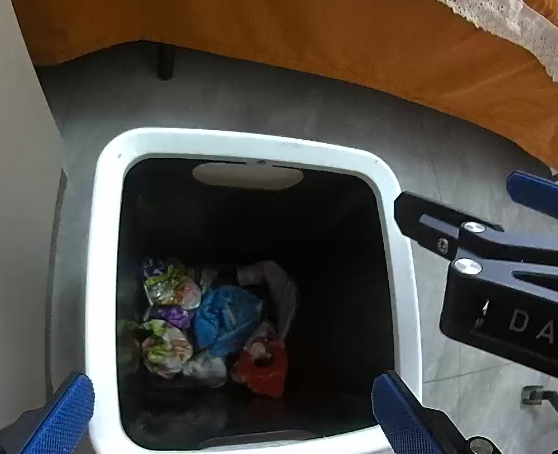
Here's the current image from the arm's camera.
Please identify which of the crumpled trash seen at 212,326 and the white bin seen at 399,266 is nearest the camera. the white bin
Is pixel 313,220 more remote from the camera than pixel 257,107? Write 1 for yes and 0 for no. 0
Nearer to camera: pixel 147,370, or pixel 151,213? pixel 151,213
